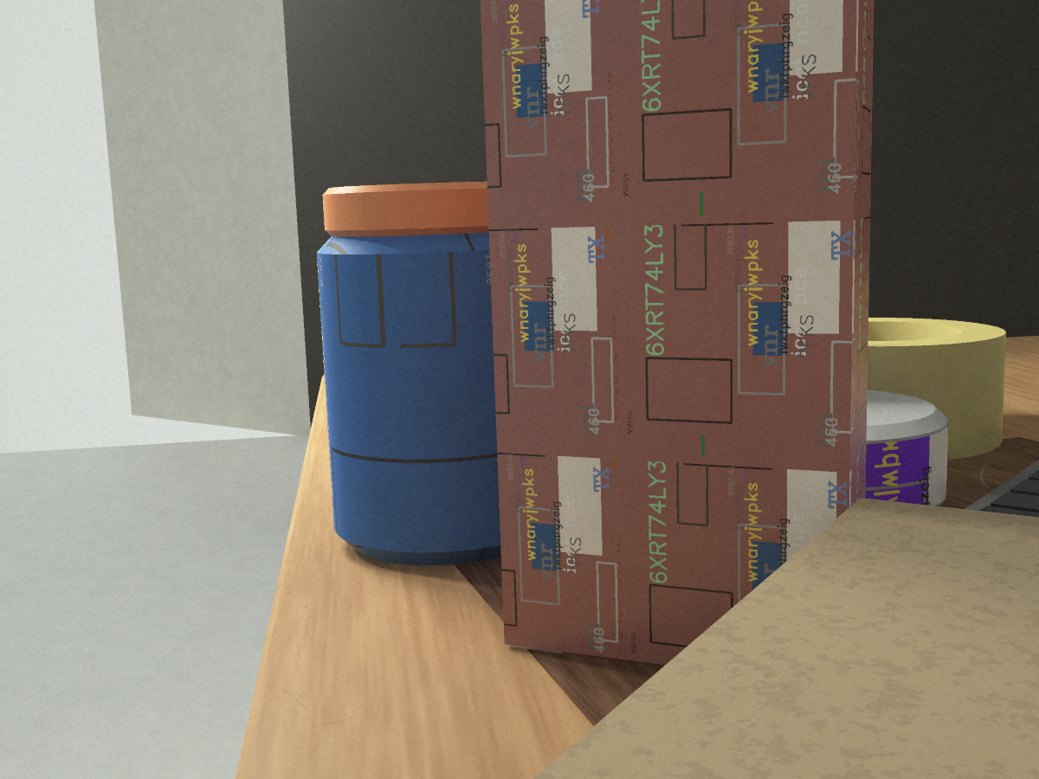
the jar at [410, 371] z-depth - 330 mm
far object the spot at pixel [821, 418] vs the spot at pixel [243, 303] - the spot at pixel [243, 303]
the spot at pixel [431, 222] camera depth - 326 mm
camera depth of the spot at pixel [786, 202] - 236 mm
the spot at pixel [777, 196] camera depth - 237 mm
camera range to the spot at pixel [547, 522] - 270 mm
